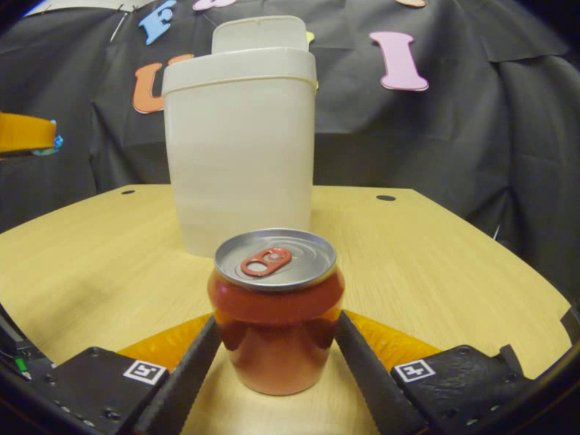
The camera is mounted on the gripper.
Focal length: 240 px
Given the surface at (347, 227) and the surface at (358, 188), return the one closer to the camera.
The surface at (347, 227)
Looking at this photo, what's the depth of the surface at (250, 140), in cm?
25.1 cm
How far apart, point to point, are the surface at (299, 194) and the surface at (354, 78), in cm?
63.0 cm
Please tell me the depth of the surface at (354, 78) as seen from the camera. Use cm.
62.7 cm
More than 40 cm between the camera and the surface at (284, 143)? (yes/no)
No
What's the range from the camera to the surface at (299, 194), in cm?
28.7 cm
